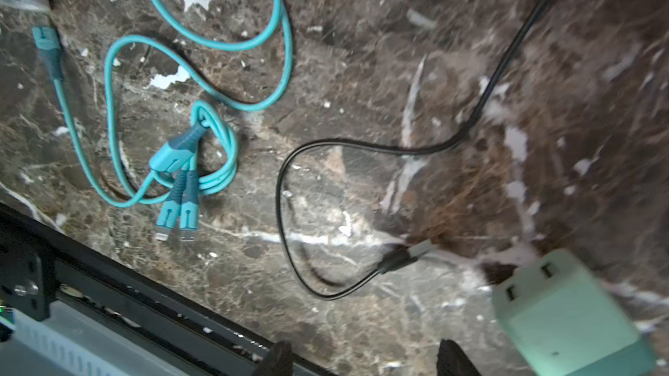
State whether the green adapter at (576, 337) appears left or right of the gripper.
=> right
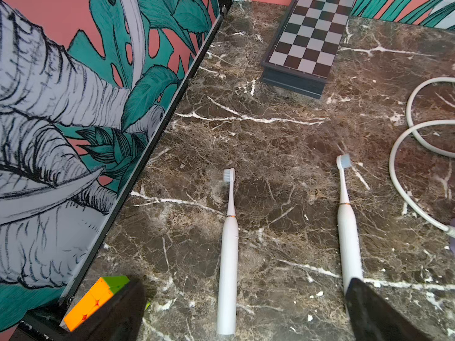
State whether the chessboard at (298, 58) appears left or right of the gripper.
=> right
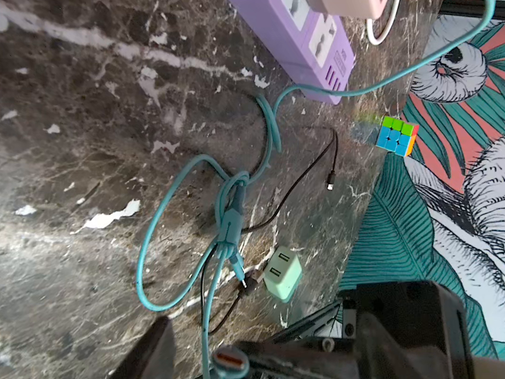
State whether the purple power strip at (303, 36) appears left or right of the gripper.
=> right
